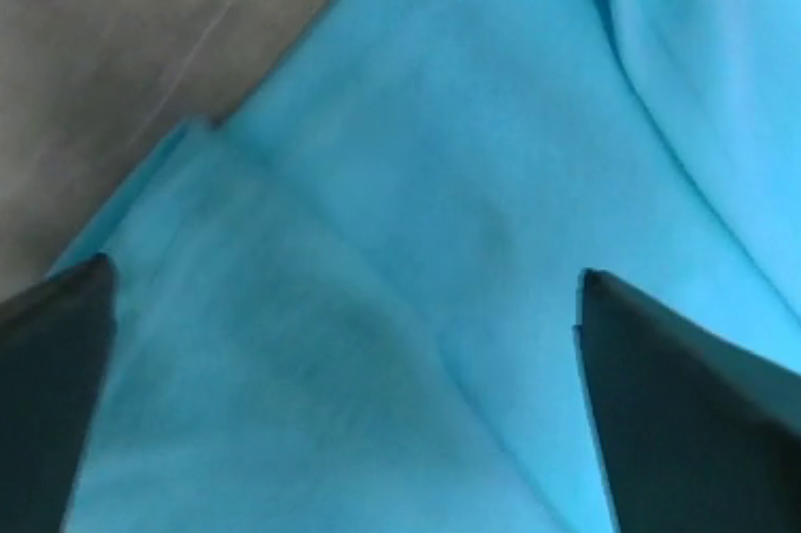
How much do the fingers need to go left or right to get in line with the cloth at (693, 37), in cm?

right: 7.7 centimetres

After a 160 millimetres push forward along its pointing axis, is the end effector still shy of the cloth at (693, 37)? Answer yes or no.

no

